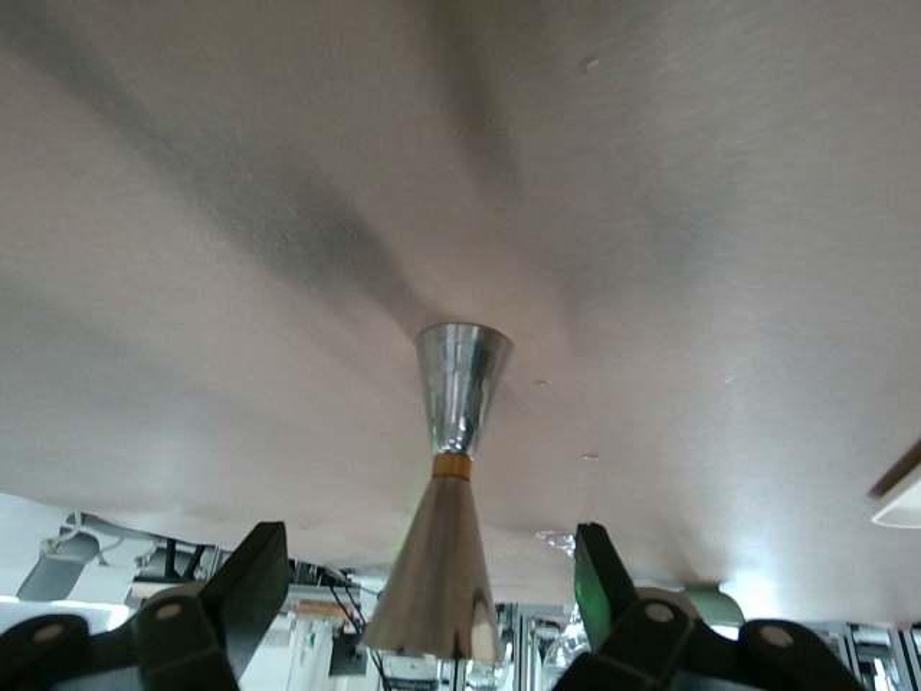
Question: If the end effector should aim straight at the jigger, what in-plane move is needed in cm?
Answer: 0.5 cm to the right and 1.2 cm up should do it.

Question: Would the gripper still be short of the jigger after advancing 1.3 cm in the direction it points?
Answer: yes

